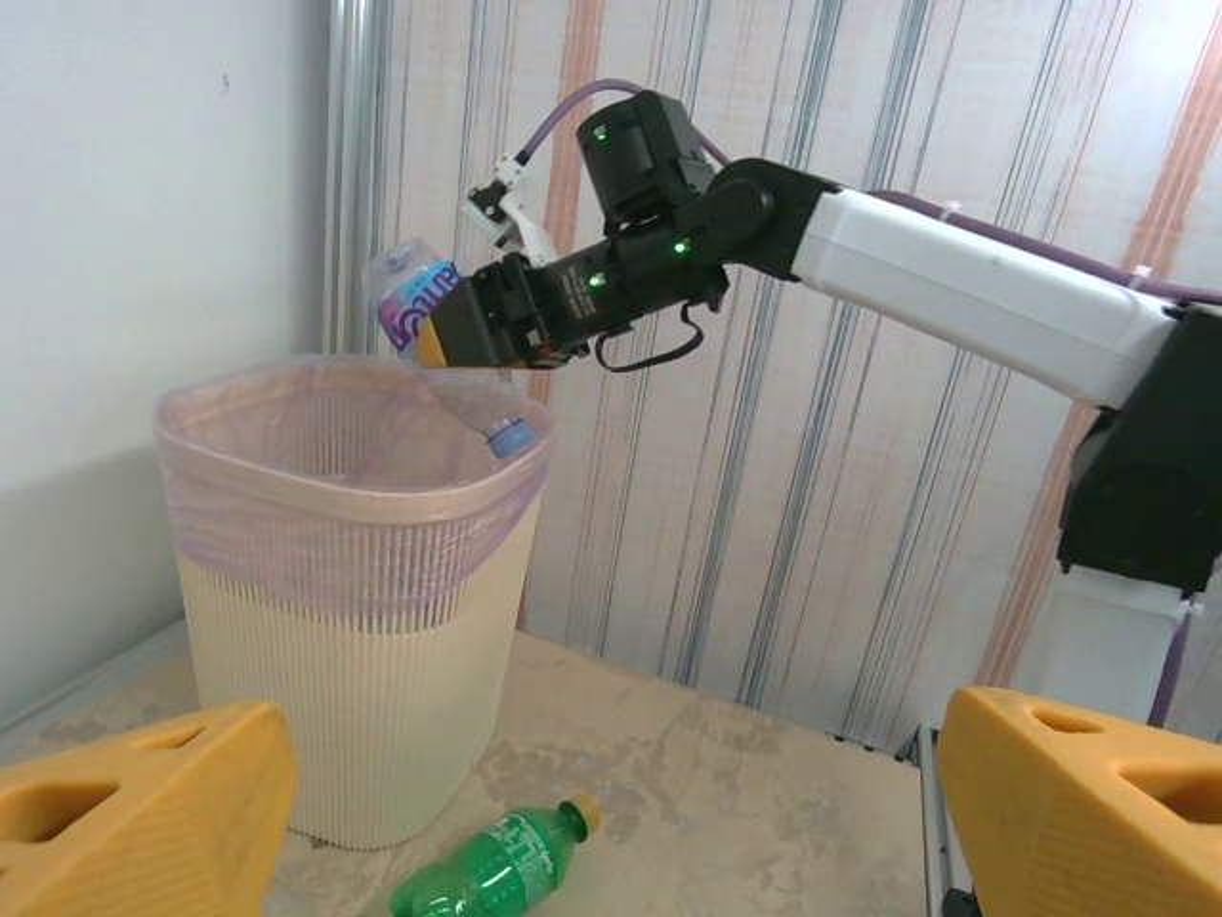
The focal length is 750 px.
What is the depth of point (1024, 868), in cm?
7.6
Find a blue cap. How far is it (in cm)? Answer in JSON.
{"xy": [510, 438], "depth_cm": 55.7}
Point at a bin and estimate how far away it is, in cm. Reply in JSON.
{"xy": [354, 533], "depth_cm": 44.7}
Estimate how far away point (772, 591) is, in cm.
79.7
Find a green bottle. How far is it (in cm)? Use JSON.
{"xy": [516, 860], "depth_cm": 48.9}
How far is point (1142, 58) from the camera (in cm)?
57.3
